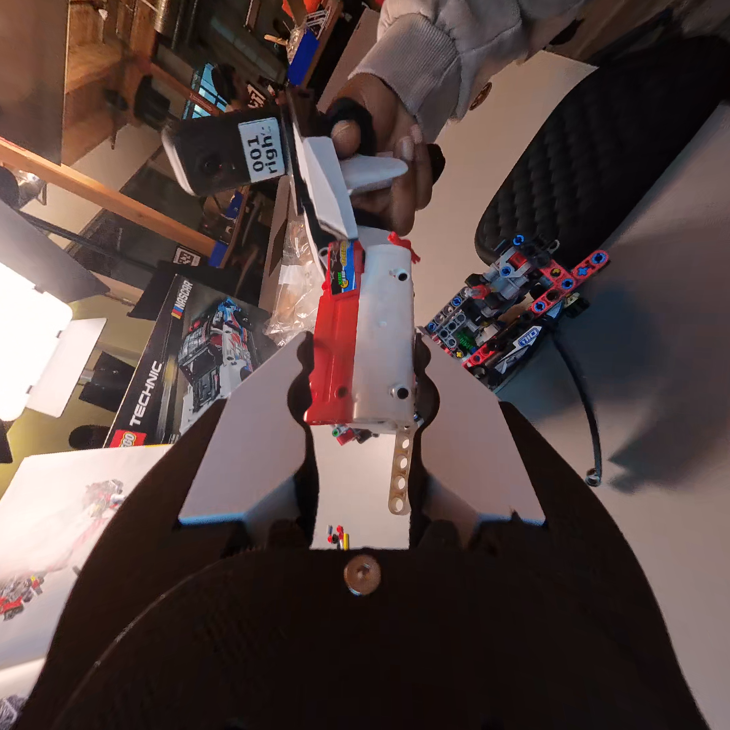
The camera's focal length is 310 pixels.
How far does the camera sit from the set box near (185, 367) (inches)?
22.6

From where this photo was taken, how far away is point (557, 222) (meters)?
0.244

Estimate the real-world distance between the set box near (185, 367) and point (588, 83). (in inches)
26.0

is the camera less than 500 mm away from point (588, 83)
Yep.

